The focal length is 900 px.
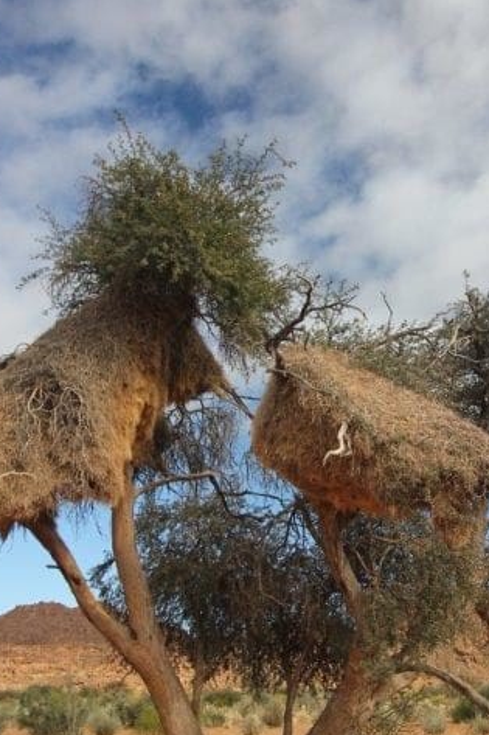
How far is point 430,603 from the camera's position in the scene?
12048 millimetres

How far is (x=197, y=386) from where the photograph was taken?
43.6ft

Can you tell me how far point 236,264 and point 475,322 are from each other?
457cm

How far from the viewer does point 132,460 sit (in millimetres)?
12561

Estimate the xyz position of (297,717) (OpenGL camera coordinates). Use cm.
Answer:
(152, -999, -2530)

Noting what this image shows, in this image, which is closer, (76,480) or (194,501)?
(76,480)

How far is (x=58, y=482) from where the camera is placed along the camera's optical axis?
11.1 meters

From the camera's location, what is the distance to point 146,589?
12024 mm

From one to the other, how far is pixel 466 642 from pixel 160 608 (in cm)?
473

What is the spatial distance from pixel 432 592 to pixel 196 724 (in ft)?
12.0

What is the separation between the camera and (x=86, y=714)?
23688mm

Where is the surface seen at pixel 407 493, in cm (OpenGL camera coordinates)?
(191, -148, -1036)

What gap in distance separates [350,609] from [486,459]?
318cm

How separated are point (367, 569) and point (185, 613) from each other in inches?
115

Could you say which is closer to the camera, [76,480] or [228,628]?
[76,480]

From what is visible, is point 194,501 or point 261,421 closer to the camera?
point 261,421

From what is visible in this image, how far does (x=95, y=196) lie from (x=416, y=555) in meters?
6.78

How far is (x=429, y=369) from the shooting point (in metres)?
14.0

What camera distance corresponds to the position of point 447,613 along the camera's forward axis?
1198 centimetres

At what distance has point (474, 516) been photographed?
35.2 feet

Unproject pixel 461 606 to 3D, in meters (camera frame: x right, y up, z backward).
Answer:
(3.01, -3.31, -12.12)
